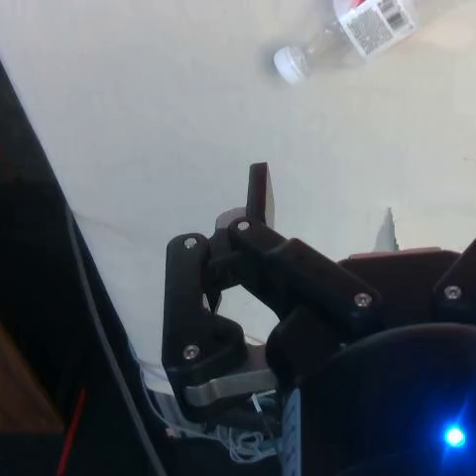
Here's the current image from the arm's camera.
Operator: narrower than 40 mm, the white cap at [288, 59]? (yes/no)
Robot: yes
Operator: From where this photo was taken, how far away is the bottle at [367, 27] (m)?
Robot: 0.48 m
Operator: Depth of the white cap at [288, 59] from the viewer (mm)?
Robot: 526 mm
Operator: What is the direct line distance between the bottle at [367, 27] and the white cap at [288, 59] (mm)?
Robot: 79 mm
